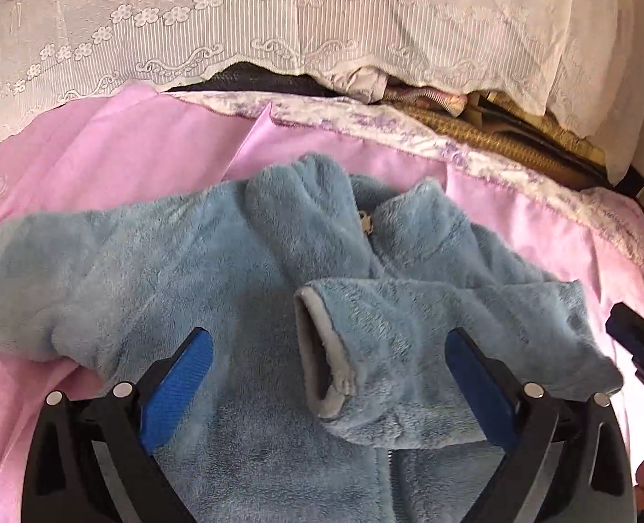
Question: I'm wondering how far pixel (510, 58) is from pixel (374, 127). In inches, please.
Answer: Best guess: 12.0 inches.

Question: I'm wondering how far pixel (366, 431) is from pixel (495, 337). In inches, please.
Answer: Best guess: 4.2 inches.

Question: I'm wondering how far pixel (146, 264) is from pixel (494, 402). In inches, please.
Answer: Best guess: 7.6 inches.

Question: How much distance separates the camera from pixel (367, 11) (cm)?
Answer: Roughly 30.4 centimetres from the viewpoint.

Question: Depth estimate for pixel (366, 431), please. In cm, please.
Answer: Maybe 10.8 centimetres.

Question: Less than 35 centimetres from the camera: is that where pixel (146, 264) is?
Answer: yes

